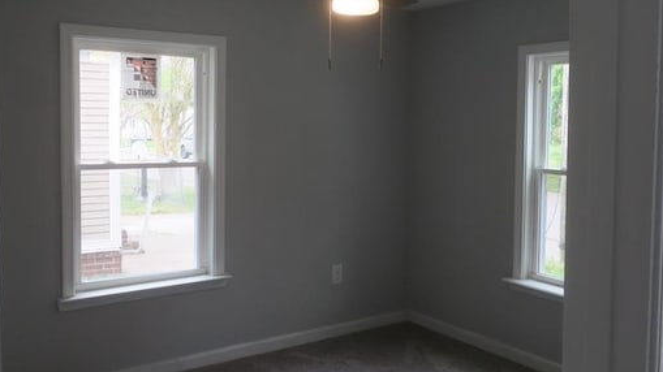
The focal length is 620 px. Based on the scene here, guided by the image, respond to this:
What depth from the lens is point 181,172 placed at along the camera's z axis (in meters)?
4.03

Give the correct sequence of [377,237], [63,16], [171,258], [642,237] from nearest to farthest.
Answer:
[642,237] < [63,16] < [171,258] < [377,237]

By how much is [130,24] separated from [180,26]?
0.99ft

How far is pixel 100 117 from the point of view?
3704 mm

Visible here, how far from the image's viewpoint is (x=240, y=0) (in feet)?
13.2

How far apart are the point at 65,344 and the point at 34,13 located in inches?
73.7

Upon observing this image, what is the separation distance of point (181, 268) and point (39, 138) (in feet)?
4.03

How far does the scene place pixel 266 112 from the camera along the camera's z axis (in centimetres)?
418

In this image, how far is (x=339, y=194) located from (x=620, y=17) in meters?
4.00

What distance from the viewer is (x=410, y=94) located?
4904 mm

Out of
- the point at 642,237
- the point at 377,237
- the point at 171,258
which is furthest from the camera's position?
the point at 377,237

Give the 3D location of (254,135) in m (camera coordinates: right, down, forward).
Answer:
(-0.52, -0.34, 4.15)

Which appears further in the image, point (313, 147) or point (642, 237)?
point (313, 147)

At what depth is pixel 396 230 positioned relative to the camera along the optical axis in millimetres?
4963

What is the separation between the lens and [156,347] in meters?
3.89

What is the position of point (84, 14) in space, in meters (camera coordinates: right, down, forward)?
(-1.41, -0.98, 3.49)

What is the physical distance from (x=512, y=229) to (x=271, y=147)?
1721mm

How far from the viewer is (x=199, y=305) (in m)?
4.04

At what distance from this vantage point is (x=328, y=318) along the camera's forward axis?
15.2 ft

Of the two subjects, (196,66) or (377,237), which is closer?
(196,66)

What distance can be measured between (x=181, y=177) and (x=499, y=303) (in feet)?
7.63

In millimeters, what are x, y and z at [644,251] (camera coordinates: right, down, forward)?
(316, 66, 628)

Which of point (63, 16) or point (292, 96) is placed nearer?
point (63, 16)
